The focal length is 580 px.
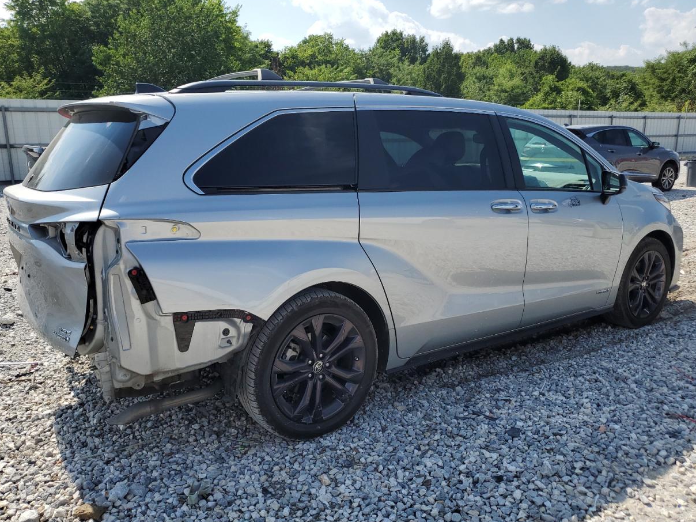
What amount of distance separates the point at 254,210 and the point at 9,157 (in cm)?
1829

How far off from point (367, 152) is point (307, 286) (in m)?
0.89

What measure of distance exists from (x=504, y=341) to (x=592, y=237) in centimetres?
112

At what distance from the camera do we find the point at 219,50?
36769 millimetres

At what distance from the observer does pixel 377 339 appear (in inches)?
138

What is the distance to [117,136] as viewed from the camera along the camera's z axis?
2.88 m

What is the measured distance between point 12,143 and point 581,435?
63.4 feet

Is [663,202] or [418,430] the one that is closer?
[418,430]

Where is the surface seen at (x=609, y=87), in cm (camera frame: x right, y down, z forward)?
(3186, -2118, 7013)

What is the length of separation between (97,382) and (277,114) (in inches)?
88.6

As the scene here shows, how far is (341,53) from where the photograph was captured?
64286mm

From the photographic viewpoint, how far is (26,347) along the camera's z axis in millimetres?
4621

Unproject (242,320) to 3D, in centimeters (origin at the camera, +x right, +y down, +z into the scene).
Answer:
(-52, 29, 286)

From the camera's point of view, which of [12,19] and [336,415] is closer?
[336,415]

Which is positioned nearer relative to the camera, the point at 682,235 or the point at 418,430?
the point at 418,430

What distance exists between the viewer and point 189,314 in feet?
8.95

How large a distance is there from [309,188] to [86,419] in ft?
6.46

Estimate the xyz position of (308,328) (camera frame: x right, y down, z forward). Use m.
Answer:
(-0.21, 0.36, 3.14)

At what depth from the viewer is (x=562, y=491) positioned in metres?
2.79

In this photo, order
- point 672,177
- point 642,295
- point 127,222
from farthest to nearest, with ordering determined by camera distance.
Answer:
point 672,177
point 642,295
point 127,222

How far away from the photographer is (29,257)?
10.1 ft

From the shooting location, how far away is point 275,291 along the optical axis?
9.54 ft

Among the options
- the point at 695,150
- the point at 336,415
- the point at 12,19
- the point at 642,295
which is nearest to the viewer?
the point at 336,415
